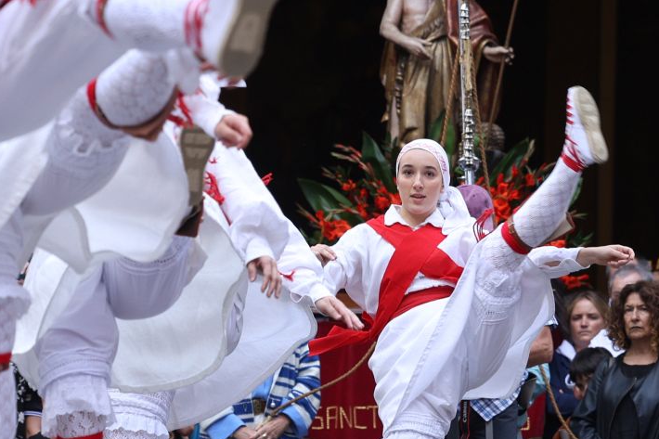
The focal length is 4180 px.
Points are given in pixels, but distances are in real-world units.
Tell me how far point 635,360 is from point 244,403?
76.8 inches

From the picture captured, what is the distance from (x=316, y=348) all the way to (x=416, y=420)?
1914mm

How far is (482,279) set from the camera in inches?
624

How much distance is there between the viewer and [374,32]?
35.4 m

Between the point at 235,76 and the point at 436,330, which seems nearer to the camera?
the point at 235,76

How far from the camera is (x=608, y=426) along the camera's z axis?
17237 mm

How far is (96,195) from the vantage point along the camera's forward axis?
12348 mm

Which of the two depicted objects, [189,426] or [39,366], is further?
[189,426]

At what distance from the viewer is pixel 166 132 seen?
1233cm

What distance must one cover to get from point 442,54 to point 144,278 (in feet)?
45.9

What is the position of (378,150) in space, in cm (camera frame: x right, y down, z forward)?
(26, -37, 2271)

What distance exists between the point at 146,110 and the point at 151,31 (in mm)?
1253

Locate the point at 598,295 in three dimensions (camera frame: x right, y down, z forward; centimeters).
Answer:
(135, 38, 2103)

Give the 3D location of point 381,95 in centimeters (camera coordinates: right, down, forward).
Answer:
(44, -103, 3477)

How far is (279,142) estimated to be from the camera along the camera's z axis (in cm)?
3528

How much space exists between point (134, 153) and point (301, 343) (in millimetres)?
3385

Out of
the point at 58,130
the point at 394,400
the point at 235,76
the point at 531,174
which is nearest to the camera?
the point at 235,76

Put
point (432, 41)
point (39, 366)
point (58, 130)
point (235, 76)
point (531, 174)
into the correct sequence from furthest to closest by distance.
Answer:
point (432, 41), point (531, 174), point (39, 366), point (58, 130), point (235, 76)

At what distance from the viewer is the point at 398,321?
640 inches

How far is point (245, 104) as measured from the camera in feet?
117

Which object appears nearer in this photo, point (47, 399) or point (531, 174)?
point (47, 399)

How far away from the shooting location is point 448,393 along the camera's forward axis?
1583cm

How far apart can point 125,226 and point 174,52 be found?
2480 mm
